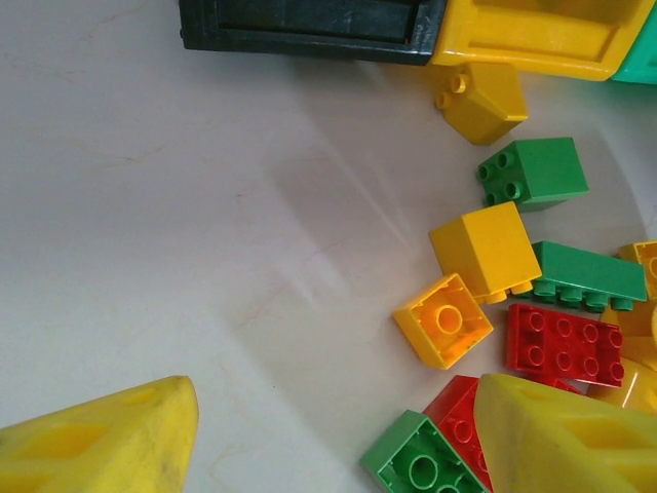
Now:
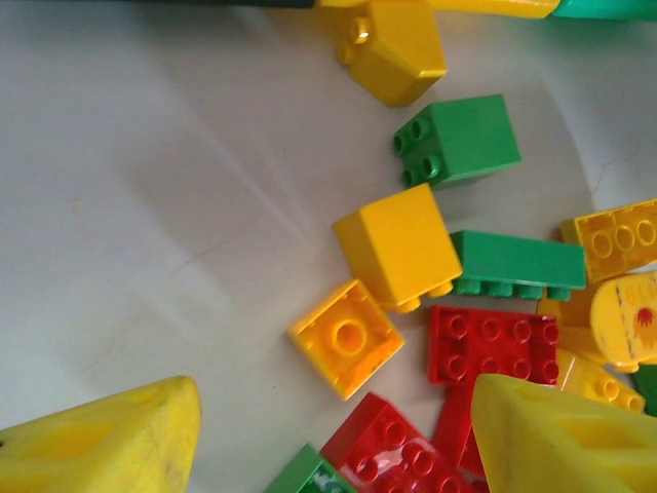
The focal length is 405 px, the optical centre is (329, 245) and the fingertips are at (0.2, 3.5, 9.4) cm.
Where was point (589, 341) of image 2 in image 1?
[651, 349]
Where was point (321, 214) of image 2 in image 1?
[420, 224]
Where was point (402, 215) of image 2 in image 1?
[495, 223]
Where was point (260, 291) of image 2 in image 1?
[372, 279]
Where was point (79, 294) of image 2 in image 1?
[237, 268]
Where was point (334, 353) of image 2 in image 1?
[437, 330]
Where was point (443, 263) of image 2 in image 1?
[527, 265]
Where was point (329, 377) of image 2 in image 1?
[433, 348]
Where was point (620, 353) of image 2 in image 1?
out of view
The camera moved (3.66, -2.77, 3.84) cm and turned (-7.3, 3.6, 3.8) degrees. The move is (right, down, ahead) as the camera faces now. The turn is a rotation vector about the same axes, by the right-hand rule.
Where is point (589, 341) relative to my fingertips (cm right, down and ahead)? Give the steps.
Match in image 1: (651, 349)
Lens distortion: small
Without the rotation = (651, 349) rotated by (7.3, -3.6, -3.8) degrees = (610, 273)
Disparity in y = 273 - 341 = -68 px
Pixels from centre = 273 - 245 = 28 px
Depth = (focal length * move down - pixels from centre * move ahead) / disparity = (405 * (-2.77) - 28 * 3.84) / (-68) = (-1121.85 - 107.52) / (-68) = -1229.37 / (-68) = 18.1 cm
Right of the camera: about 11.8 cm
Down from the camera: about 4.3 cm
From the fingertips = (right, down, depth) - fingertips = (11.8, 4.3, 18.1) - (0.2, 3.5, 9.4) = (11.6, 0.8, 8.7) cm
Is that point where the fingertips would close? no
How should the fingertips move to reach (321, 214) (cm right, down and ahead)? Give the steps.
Match in image 1: (420, 224)
Lens distortion: small
Without the rotation = (420, 224) rotated by (7.3, -3.6, -3.8) degrees = (391, 167)
Disparity in x = 391 - 321 = 70 px
Pixels from centre = 391 - 329 = 62 px
Depth = (focal length * move right - pixels from centre * move ahead) / disparity = (405 * 3.66 - 62 * 3.84) / 70 = (1482.3 - 238.08) / 70 = 1244.22 / 70 = 17.8 cm
Right of the camera = (x - centre x) * depth / focal length = (321 - 329) * 17.8 / 405 = -0.4 cm
Down from the camera = (y - centre y) * depth / focal length = (214 - 245) * 17.8 / 405 = -1.4 cm
From the fingertips = (right, down, depth) - fingertips = (-0.4, -1.4, 17.8) - (0.2, 3.5, 9.4) = (-0.6, -4.9, 8.4) cm
Is that point where the fingertips would close? no
